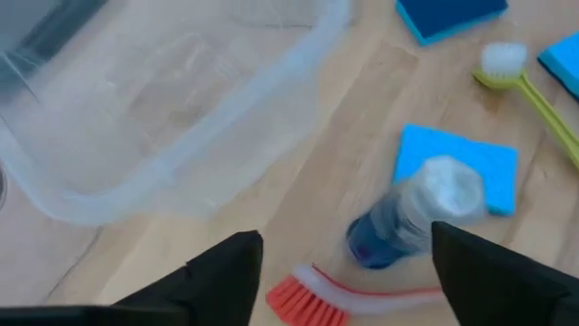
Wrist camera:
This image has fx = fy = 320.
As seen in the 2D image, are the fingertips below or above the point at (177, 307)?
Above
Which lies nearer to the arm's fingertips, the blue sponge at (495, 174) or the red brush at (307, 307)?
The red brush
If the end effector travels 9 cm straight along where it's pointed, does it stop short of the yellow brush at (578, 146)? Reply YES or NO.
YES
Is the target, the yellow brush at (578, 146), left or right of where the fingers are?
Right
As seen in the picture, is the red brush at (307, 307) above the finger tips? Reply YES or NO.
NO
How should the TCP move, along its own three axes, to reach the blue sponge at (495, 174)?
Right: 15.0 cm, down: 3.5 cm and forward: 16.7 cm
